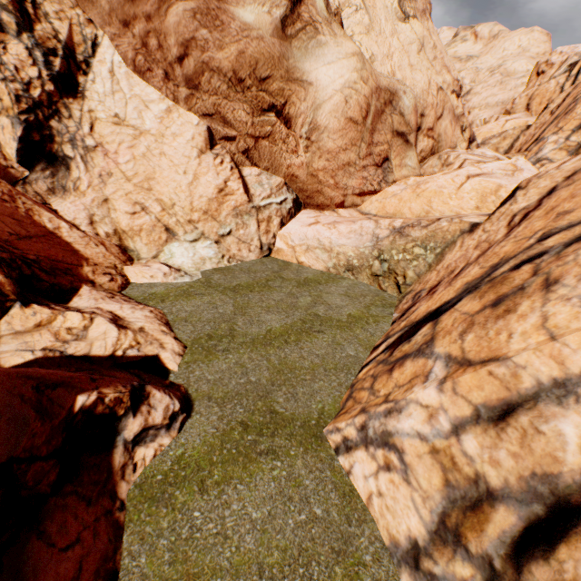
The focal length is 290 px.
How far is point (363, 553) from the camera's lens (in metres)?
4.29

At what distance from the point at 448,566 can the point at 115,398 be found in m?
5.48

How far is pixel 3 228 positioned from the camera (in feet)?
27.2

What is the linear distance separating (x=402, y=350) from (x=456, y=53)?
80.6 m

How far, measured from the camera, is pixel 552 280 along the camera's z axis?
435 cm

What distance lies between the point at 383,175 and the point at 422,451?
48.1 feet

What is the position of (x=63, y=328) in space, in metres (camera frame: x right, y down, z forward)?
(-5.56, 0.92, 7.11)

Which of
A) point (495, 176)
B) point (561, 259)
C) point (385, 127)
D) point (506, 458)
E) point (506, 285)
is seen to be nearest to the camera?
point (506, 458)

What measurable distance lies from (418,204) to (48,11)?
56.6 ft

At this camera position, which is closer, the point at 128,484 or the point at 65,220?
the point at 128,484

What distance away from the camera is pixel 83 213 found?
11.1 meters

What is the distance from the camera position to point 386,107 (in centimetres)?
1534

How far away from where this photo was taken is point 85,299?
27.5 feet

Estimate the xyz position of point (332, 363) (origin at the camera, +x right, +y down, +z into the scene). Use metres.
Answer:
(1.15, 1.99, 7.90)

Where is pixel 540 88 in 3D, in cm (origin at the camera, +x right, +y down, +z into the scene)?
(2984, -2410, 3466)

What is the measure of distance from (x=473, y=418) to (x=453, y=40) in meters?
89.8

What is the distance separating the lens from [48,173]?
38.5 ft

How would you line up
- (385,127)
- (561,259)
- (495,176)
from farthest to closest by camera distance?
1. (385,127)
2. (495,176)
3. (561,259)

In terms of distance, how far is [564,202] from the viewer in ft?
20.1

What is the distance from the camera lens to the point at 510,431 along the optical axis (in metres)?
3.68

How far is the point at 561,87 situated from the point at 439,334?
146 ft

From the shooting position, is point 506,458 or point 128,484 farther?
point 128,484

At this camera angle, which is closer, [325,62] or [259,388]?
[259,388]
